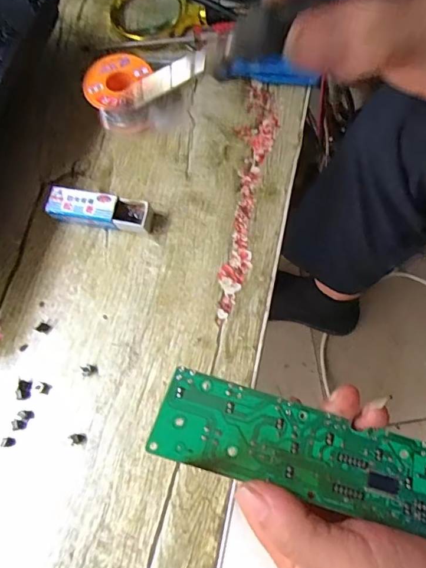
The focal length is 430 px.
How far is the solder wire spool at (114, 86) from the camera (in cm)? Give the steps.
Endpoints: (130, 53), (130, 133)
True size: about 6.5 cm
Size in the image = 133 - 53 = 80 px
Distance = focal length * true size / size in the image = 430 * 6.5 / 80 = 34.9 cm
